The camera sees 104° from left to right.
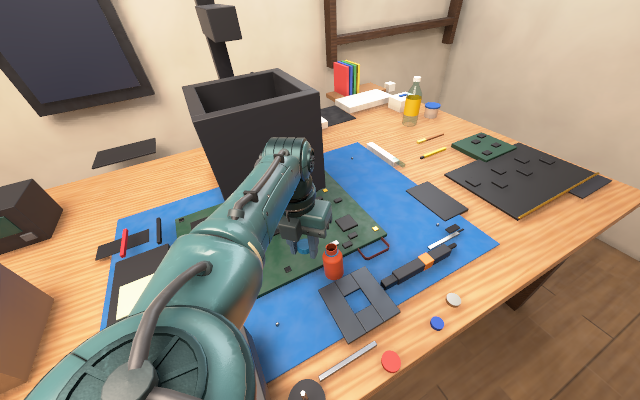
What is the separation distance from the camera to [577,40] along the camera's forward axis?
1333 millimetres

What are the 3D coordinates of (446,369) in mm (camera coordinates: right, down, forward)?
(550, 737, 1092)

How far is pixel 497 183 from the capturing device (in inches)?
33.01

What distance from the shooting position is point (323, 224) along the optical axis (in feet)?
1.32

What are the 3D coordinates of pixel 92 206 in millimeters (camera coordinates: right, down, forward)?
(-833, 24, 921)

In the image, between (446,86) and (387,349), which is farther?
(446,86)

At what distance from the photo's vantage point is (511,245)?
67.3 centimetres

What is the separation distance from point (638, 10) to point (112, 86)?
7.795 feet

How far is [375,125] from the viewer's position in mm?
1271

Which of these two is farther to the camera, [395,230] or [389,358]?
[395,230]

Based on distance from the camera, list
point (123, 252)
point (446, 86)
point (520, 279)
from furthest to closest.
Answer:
point (446, 86) → point (123, 252) → point (520, 279)

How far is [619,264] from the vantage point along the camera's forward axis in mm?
1411

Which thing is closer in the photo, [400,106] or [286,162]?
[286,162]

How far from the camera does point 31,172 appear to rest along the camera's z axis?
1212mm

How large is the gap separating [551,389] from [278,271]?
125.6 centimetres

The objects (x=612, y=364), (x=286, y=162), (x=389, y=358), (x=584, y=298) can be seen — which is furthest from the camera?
(x=584, y=298)

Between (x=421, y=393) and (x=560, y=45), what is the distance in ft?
6.33

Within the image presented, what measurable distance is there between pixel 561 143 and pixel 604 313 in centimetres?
96.1

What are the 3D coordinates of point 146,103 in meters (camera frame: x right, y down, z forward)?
(-0.875, -0.487, 1.267)

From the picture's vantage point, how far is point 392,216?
772mm

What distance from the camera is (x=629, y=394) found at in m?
0.99

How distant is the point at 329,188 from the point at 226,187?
0.40 metres

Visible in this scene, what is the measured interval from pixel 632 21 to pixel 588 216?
1169 millimetres
